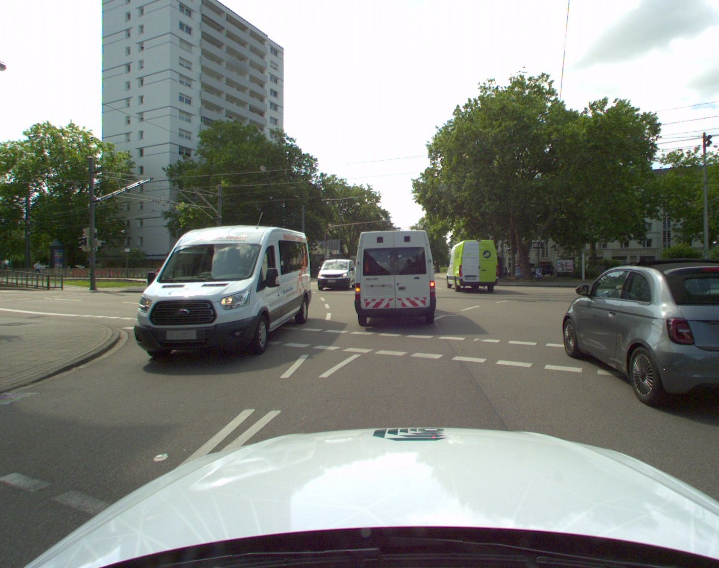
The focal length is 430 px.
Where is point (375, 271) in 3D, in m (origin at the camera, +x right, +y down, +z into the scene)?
(0.54, -0.37, 12.62)

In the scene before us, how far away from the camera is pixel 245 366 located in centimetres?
708

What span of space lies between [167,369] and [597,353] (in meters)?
6.43

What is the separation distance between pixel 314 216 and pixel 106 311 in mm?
45192

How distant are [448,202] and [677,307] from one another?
40308 millimetres

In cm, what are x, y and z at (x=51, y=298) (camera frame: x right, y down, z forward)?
(-1480, 66, 2288)

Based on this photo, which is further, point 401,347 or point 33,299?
point 33,299

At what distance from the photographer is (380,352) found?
7.53m

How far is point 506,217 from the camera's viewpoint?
46706 mm

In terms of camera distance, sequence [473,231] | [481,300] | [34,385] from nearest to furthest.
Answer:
[34,385] < [481,300] < [473,231]

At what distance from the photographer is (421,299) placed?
10096mm

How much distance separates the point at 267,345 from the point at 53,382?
3067mm

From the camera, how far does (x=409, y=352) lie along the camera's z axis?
290 inches

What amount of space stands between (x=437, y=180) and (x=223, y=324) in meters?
34.1

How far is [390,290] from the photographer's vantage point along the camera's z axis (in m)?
10.2

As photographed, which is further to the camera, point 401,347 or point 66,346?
point 66,346

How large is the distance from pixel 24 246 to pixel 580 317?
7434 cm

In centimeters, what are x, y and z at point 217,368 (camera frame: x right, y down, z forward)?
(-215, 129, 707)

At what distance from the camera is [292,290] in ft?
33.6

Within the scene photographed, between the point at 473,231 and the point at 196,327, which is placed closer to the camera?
the point at 196,327

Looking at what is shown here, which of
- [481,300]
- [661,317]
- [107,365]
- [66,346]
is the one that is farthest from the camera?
[481,300]

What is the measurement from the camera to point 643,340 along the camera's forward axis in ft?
14.3

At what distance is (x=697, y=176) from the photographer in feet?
179
